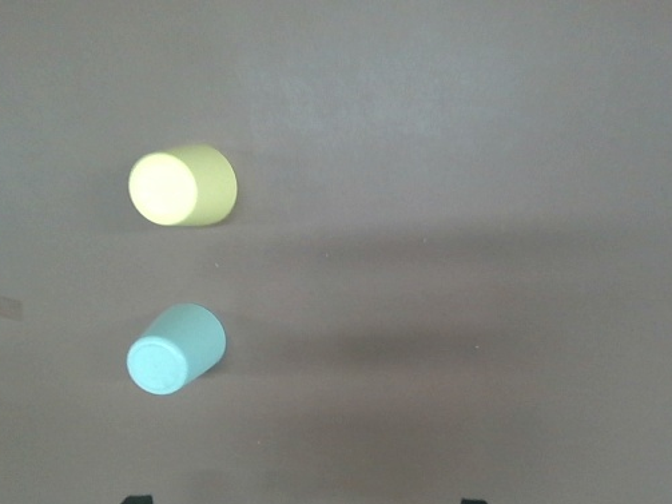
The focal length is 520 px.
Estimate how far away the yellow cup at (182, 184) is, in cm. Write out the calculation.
Actual size ≈ 6.3 cm
Endpoints: (179, 148), (186, 225)
Size in the image = √((186 − 179)² + (225 − 148)²) = 77 px
Distance from the camera = focal length × actual size / size in the image = 520 × 6.3 / 77 = 42.5 cm
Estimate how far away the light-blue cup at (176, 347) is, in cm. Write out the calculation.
Actual size ≈ 9.8 cm
Endpoints: (134, 379), (215, 318)
Size in the image = √((215 − 134)² + (379 − 318)²) = 101 px
Distance from the camera = focal length × actual size / size in the image = 520 × 9.8 / 101 = 50.5 cm
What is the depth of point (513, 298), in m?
0.496
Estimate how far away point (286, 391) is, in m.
0.546
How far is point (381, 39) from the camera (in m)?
0.442
